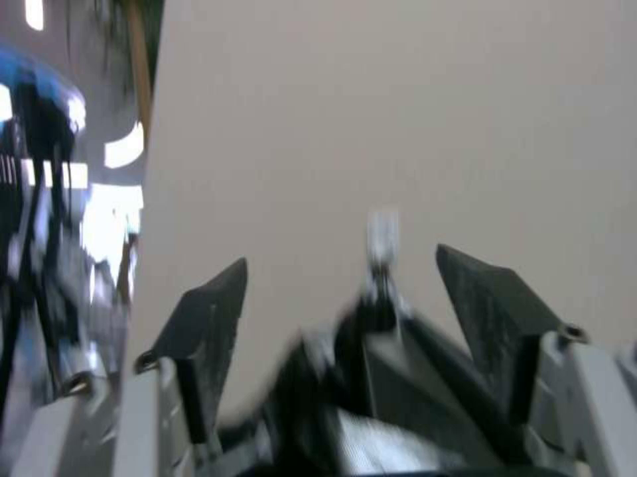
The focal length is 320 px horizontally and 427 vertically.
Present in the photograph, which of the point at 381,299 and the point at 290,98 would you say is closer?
the point at 381,299

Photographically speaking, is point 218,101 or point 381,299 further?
point 218,101

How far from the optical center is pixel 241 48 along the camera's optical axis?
63.0 cm

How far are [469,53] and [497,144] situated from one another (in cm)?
9.8

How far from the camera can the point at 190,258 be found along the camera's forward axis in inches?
23.50

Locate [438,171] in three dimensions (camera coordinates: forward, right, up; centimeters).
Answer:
(39.4, 14.6, 6.3)

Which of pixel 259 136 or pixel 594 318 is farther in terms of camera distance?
pixel 259 136

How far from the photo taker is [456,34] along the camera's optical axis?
40.6cm

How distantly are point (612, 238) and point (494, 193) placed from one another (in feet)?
0.349

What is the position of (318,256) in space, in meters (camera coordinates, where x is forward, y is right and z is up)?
(0.460, -0.001, -0.017)

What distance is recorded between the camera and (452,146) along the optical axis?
389 millimetres

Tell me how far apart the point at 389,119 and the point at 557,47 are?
0.621 ft

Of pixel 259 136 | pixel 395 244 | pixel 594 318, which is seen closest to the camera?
pixel 594 318

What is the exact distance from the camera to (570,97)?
1.088 feet

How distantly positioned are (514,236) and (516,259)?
0.019m

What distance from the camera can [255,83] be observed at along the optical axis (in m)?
0.594

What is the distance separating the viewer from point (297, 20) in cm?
56.5

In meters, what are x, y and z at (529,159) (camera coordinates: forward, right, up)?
(0.345, 0.227, 0.066)

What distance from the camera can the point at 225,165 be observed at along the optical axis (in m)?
0.593

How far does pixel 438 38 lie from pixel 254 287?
0.373m

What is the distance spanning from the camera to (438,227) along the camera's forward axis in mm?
384

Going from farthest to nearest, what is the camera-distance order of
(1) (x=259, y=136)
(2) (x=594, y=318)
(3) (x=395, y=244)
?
1. (1) (x=259, y=136)
2. (3) (x=395, y=244)
3. (2) (x=594, y=318)

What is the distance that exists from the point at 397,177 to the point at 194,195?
397 millimetres
